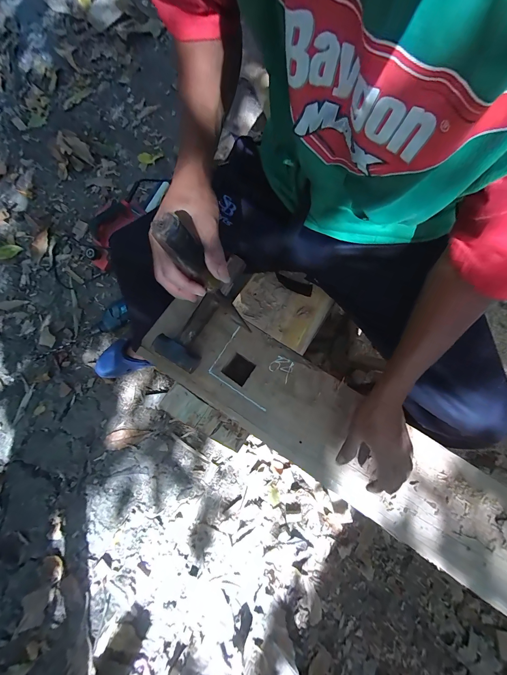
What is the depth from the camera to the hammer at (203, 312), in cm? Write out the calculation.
Edges: (153, 352), (249, 276)
Actual span across the line of sight ≈ 23.4 cm
Span in the image = √((249 − 153)² + (352 − 276)²) = 122 px
Focal length ≈ 280 px
Depth = focal length × actual span ÷ span in the image = 280 × 23.4 ÷ 122 = 53.7 cm
